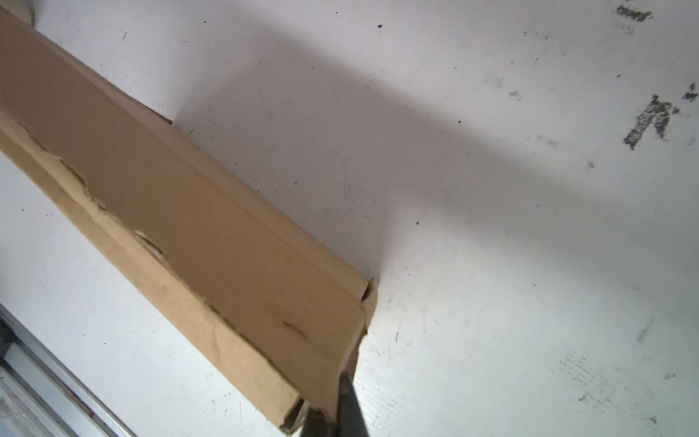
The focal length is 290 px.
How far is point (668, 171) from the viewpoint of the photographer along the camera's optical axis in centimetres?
25.0

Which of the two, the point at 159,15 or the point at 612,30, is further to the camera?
the point at 159,15

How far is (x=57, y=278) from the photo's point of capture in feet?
1.05

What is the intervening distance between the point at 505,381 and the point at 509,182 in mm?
159

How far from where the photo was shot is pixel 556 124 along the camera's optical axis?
0.27m

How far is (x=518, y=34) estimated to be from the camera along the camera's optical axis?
27.9 centimetres

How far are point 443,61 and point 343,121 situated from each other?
10.9 centimetres

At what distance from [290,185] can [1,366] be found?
403 mm

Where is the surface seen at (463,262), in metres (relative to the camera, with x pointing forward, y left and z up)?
(0.262, -0.101, -0.037)

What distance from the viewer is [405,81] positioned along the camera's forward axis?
28.8 cm

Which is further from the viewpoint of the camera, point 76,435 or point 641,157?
point 76,435

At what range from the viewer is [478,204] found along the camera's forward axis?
0.874 ft

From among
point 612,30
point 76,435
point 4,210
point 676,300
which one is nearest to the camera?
point 676,300

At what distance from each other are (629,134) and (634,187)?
4.3cm

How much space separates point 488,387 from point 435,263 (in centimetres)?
10.5

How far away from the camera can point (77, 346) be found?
30.6cm

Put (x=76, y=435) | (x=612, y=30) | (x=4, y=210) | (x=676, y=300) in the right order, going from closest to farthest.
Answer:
(x=676, y=300)
(x=612, y=30)
(x=76, y=435)
(x=4, y=210)

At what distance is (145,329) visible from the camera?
29.8 centimetres

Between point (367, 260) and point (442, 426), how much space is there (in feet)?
0.48

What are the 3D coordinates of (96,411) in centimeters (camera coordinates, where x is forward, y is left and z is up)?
(29.5, 27.4, -19.6)

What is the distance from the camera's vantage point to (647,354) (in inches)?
9.33

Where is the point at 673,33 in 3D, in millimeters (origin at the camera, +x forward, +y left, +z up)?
(261, -274, 147)
